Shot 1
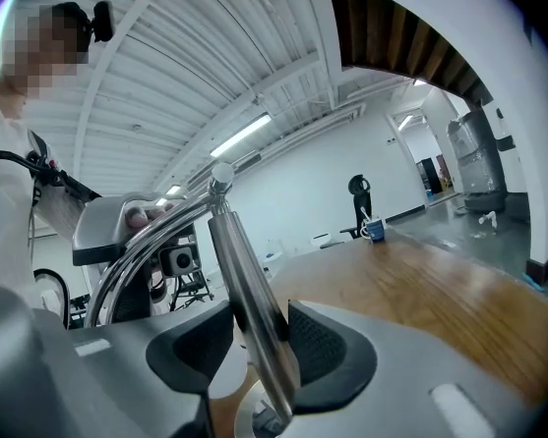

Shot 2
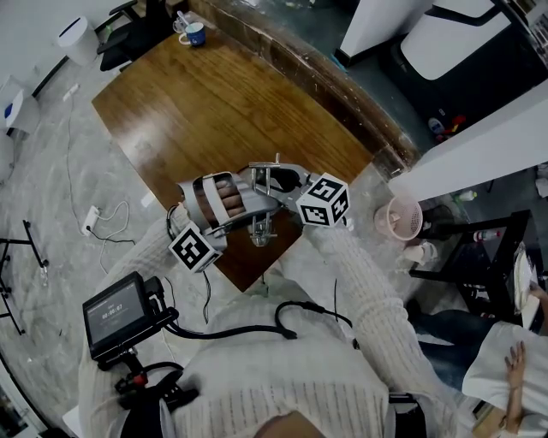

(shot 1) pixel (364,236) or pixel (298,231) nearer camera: Pixel (364,236)
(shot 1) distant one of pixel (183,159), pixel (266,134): Pixel (266,134)
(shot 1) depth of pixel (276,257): 9 ft
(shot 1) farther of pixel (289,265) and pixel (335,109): Pixel (335,109)
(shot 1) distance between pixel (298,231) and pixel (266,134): 7 ft
